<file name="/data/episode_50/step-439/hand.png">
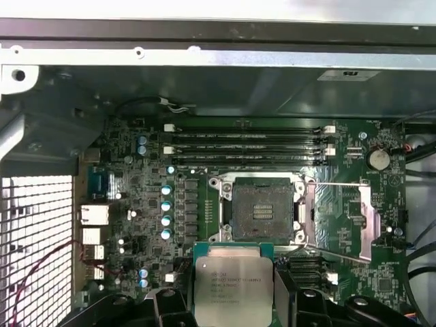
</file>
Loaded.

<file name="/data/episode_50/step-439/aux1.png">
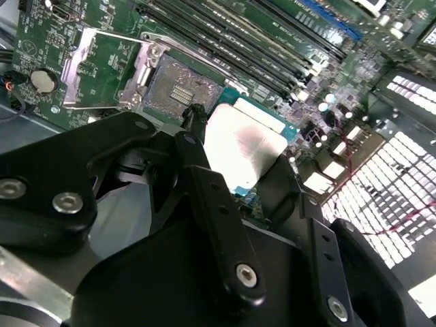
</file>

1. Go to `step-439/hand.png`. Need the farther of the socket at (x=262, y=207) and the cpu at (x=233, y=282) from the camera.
the socket
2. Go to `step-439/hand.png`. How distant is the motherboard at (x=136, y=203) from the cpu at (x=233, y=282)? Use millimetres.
about 143mm
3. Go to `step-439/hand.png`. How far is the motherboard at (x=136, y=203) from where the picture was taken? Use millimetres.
about 258mm
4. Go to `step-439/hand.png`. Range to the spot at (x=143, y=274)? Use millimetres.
about 249mm
